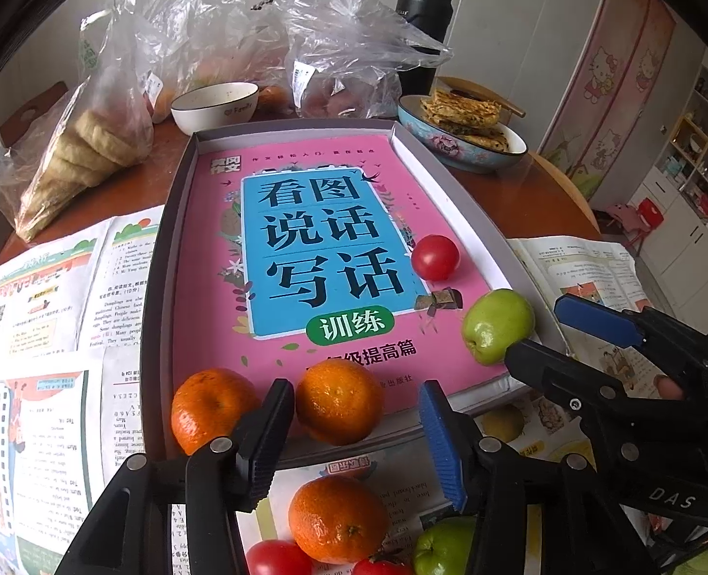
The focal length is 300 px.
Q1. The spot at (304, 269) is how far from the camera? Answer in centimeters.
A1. 19.2

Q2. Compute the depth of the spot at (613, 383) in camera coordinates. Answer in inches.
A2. 2.9

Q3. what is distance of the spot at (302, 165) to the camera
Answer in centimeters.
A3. 27.4

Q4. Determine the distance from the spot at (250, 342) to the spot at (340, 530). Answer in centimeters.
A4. 10.7

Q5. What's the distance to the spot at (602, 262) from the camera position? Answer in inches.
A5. 11.1

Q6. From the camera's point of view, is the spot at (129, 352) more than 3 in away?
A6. Yes.

